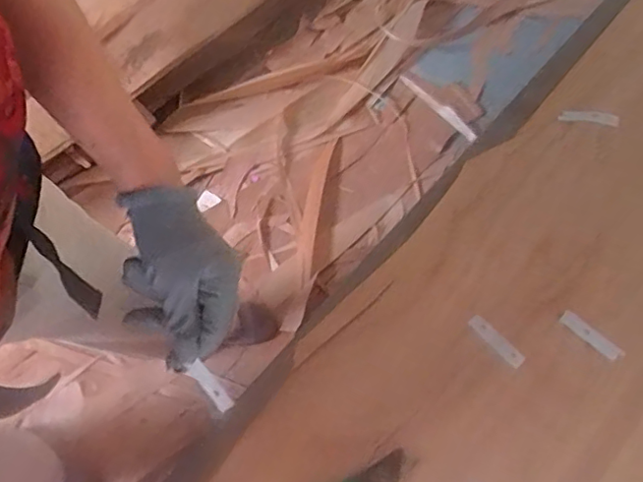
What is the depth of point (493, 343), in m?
0.484
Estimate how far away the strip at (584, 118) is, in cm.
57.9
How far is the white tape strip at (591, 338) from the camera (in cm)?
49.4
